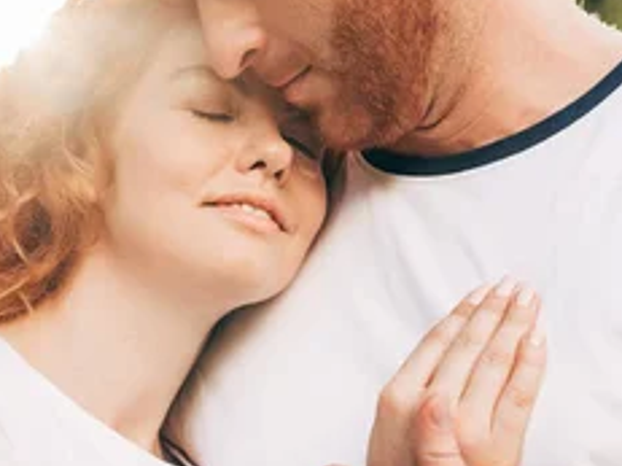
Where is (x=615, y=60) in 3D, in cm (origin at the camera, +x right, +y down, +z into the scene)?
(48, -27, 261)

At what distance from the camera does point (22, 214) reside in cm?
279

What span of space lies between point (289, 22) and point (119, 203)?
16.5 inches

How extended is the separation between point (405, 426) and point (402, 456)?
4 cm

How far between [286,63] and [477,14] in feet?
1.07

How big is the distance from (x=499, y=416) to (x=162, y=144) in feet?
2.44

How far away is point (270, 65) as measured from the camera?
2646mm

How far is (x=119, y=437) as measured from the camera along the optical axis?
2.61 metres

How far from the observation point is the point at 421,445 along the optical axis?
229 centimetres

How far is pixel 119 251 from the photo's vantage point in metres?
2.71

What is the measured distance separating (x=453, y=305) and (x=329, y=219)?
14.5 inches

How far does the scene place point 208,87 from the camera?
2702 millimetres

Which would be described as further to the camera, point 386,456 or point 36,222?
point 36,222

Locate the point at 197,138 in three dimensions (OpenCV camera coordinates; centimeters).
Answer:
(-19, -16, 266)

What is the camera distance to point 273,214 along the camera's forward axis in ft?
8.88

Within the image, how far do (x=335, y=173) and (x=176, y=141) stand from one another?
34 cm

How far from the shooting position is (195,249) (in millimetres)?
2615

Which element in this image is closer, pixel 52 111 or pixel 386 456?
pixel 386 456

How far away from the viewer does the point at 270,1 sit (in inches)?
102

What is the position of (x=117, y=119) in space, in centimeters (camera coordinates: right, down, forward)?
(-33, -19, 276)
